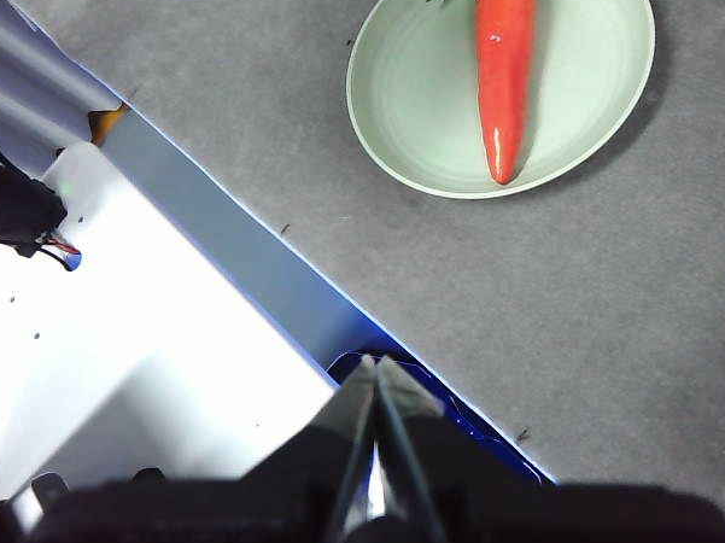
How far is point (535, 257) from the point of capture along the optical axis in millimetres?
336

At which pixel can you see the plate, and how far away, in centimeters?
(427, 91), 39.4 centimeters

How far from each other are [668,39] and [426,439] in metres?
0.35

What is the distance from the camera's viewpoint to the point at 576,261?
32.6cm

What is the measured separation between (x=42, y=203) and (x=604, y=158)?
45.7cm

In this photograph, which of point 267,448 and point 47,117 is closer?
point 267,448

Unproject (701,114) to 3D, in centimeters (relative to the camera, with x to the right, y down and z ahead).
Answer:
(20.3, -9.4, 32.1)

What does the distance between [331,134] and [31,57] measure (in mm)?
1428

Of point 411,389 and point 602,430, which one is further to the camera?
point 602,430

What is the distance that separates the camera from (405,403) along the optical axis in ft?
0.35

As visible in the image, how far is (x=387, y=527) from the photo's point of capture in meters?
0.08

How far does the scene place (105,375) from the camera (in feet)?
1.44

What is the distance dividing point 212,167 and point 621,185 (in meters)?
0.31

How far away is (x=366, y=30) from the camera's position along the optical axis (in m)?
0.40

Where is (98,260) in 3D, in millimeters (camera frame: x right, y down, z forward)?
(-225, -10, 472)

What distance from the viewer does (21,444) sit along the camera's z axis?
0.45 m

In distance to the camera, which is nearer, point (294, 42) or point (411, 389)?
point (411, 389)

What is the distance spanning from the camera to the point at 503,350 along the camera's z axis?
1.077ft
